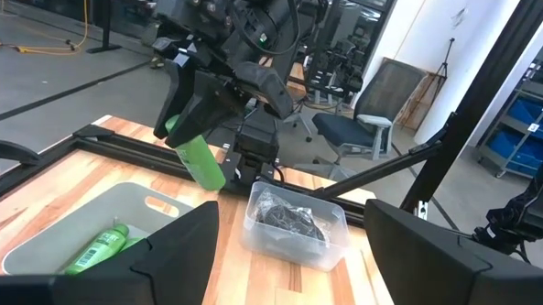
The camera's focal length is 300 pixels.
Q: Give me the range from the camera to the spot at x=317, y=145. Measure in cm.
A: 327.2 cm
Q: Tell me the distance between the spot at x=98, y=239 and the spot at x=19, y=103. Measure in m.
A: 2.739 m
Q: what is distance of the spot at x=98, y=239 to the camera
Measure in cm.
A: 40.2 cm
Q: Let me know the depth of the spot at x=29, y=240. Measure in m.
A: 0.313 m
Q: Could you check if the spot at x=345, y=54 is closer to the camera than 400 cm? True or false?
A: true
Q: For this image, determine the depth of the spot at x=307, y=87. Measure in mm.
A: 1950 mm
